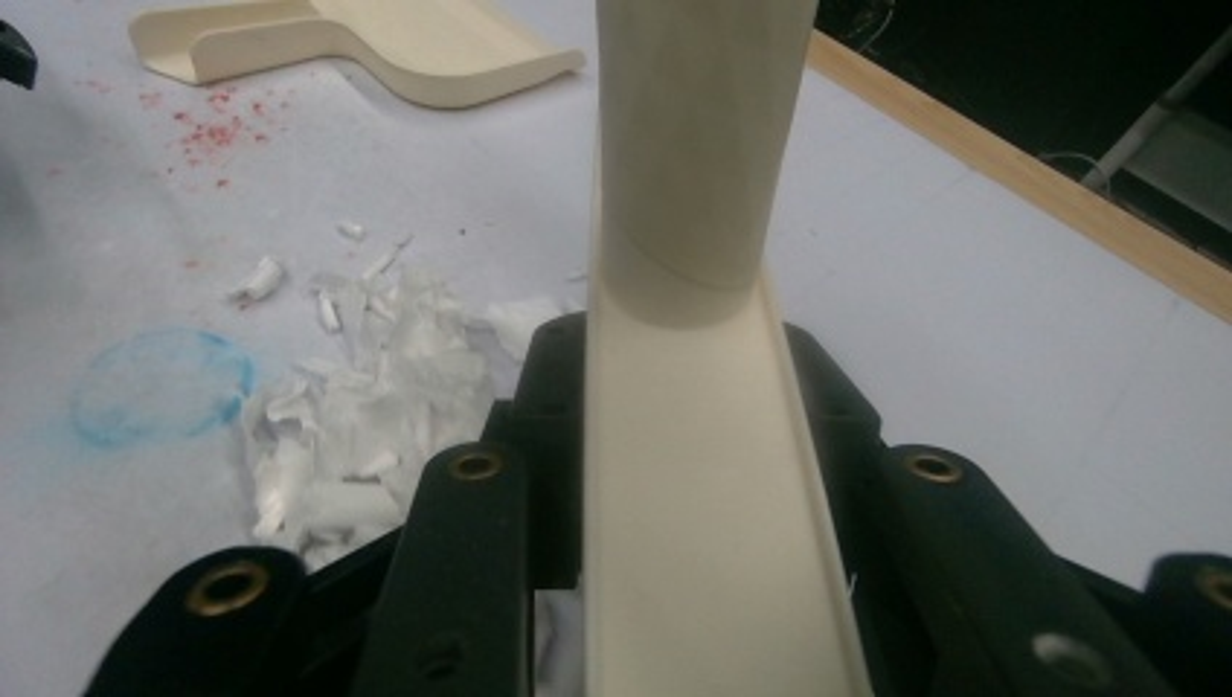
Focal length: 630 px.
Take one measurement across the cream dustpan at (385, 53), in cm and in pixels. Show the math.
True span ≈ 20.3 cm
Edge pixels: (138, 53), (579, 53)
Span in pixels = 579 - 138 = 441 px
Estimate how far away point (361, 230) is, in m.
0.248
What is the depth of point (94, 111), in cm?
26.3
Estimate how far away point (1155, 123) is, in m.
1.287
